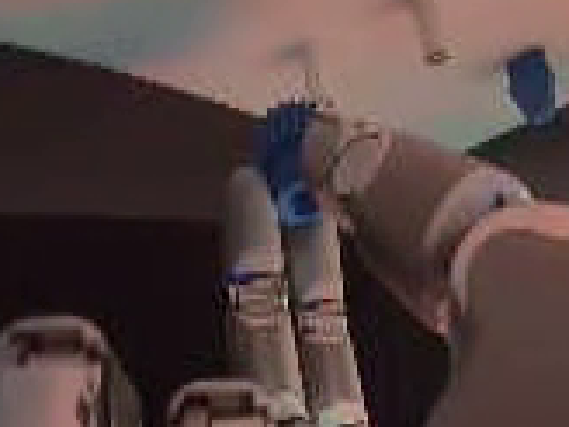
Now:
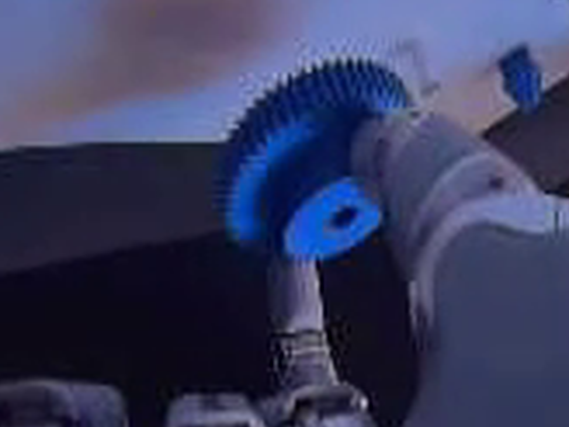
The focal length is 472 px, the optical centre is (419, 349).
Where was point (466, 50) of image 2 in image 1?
[482, 28]
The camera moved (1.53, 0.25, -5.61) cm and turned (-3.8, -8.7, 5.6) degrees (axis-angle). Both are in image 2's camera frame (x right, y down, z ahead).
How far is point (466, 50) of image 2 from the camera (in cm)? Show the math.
Match in image 1: (482, 28)
Lens distortion: too large to triangulate
Depth ~ 21.5 cm
